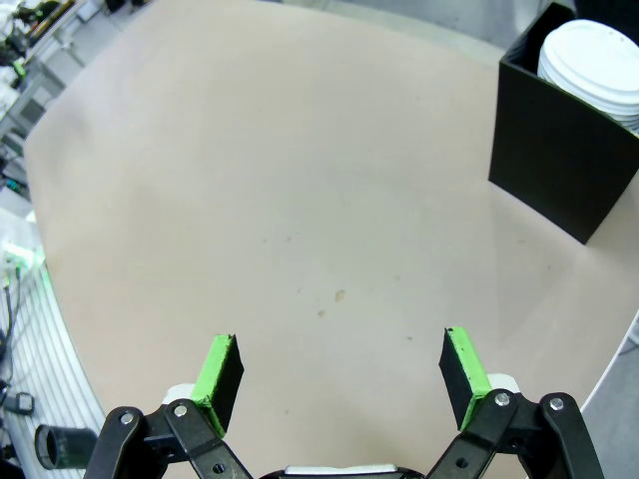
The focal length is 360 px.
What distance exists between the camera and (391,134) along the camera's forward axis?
362 millimetres

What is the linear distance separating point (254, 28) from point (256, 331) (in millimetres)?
499

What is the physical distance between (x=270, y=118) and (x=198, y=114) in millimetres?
129

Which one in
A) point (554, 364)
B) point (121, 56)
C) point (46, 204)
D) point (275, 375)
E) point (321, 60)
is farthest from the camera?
point (121, 56)

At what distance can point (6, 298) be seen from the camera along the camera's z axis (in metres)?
0.644

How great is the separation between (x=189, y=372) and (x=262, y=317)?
0.096 m

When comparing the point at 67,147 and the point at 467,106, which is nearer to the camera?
the point at 467,106

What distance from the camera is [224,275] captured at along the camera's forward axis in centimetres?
35.9

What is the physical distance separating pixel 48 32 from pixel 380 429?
2.209 m

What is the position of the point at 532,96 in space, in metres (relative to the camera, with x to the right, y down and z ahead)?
(0.135, -0.095, 0.188)

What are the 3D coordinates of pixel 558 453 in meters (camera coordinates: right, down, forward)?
(0.059, 0.051, 0.065)

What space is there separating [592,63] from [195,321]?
0.402m

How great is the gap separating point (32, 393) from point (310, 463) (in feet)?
2.385

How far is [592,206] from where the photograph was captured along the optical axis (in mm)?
216

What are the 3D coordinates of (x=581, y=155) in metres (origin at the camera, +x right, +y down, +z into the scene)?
(0.173, -0.061, 0.191)

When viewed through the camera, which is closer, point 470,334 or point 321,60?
point 470,334

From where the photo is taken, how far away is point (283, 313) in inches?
12.73

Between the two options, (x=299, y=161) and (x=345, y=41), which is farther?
(x=345, y=41)

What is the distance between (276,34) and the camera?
1.657ft

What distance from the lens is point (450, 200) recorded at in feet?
1.034

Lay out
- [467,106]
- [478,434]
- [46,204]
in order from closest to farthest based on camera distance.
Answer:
[478,434]
[467,106]
[46,204]

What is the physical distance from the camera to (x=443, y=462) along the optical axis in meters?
0.068

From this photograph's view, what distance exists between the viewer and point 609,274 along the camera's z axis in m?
0.242
